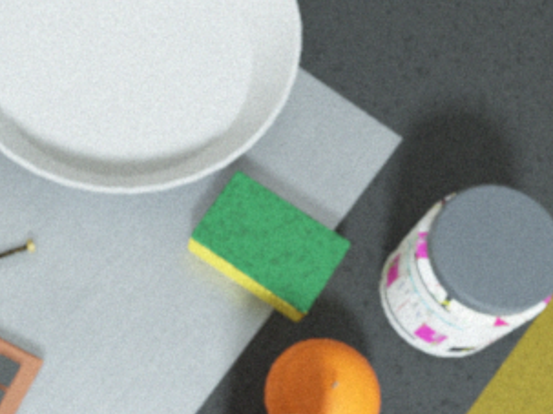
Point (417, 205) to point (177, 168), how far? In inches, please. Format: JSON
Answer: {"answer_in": 6}
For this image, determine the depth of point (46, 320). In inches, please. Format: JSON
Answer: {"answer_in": 26}
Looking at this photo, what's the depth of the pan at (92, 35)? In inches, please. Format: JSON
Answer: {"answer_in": 29}
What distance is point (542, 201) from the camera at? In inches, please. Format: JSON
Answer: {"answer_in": 29}
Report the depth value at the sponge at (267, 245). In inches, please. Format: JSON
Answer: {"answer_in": 26}
